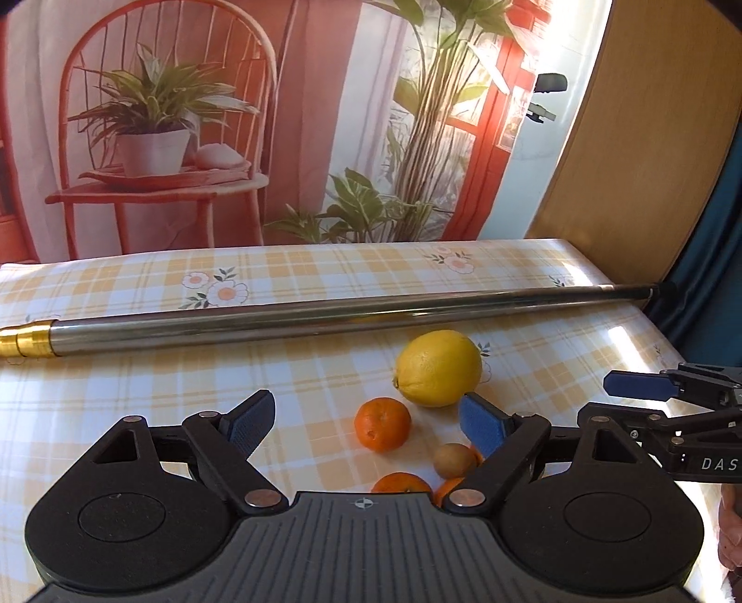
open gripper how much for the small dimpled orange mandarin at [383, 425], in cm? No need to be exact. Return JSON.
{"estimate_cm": 4}
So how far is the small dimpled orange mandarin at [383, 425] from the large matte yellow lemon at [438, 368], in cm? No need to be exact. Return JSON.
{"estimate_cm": 5}
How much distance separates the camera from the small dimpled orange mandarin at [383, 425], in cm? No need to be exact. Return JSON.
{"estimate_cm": 20}
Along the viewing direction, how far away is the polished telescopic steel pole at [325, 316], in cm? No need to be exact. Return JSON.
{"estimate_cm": 27}
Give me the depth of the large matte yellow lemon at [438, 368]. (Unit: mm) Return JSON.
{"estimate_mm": 220}
